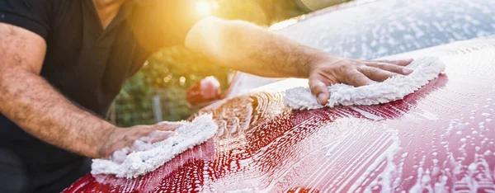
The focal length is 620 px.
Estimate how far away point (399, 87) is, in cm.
95.3
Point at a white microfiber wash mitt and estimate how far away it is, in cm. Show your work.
Pixel: (371, 90)
Endpoints: (285, 105), (444, 68)
Apparent size = √((444 - 285)² + (105 - 68)²) = 163 px
Physical size ≈ 26.0 cm
Distance = focal length · physical size / apparent size = 620 · 26.0 / 163 = 98.9 cm
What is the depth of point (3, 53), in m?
1.151
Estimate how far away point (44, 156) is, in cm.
143.4
